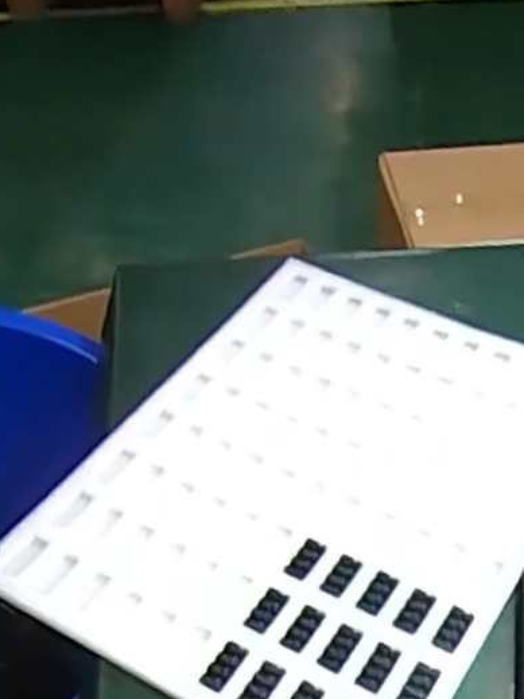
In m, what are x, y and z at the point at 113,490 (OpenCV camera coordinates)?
(-0.100, 0.097, 0.642)

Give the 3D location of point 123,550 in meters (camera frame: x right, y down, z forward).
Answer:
(-0.090, 0.130, 0.607)

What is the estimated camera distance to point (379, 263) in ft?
2.851

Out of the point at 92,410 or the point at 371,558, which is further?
the point at 92,410

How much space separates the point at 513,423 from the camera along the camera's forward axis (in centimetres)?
67.6

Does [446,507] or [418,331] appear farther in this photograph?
[418,331]

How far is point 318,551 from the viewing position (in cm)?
59.3

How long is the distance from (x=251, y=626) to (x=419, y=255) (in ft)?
1.401

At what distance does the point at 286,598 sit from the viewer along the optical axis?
56.6cm

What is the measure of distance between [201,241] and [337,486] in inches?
57.82

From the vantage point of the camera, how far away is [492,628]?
54.5cm

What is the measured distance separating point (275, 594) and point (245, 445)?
137 mm

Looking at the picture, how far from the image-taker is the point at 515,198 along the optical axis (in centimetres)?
111.1

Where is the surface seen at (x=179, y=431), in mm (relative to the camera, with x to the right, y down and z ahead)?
(-58, 60, 684)

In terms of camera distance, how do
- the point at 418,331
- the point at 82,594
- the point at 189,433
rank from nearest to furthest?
the point at 82,594
the point at 189,433
the point at 418,331

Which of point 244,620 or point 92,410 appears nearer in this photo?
point 244,620

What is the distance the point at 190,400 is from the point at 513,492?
242 millimetres

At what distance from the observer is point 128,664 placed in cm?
54.0

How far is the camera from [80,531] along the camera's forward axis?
2.025ft

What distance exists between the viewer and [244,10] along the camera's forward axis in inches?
97.93

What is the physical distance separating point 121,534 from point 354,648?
0.175 m

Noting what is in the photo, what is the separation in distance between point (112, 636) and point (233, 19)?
2173 millimetres

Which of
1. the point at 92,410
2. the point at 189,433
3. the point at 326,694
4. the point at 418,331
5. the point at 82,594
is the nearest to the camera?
the point at 326,694
